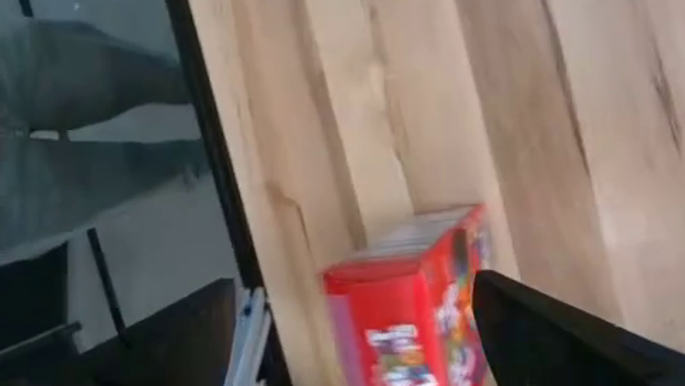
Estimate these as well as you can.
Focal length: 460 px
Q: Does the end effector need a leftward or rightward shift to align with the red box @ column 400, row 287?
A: Right.
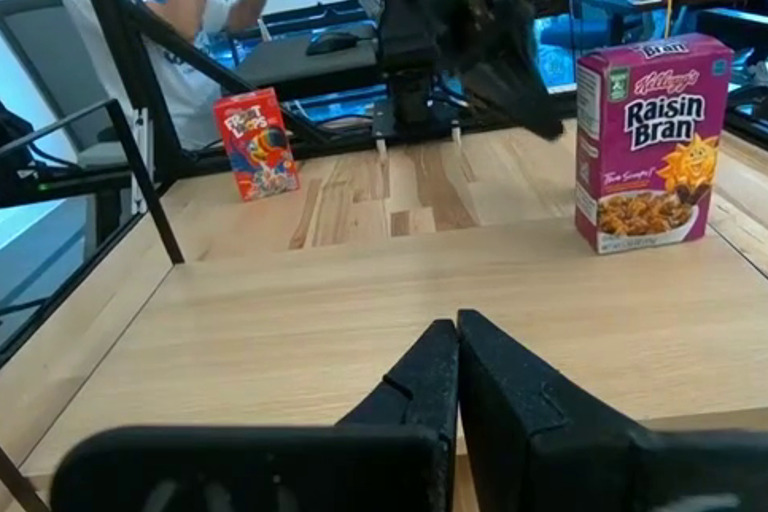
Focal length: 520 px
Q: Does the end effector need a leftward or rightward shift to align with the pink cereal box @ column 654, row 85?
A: Right.
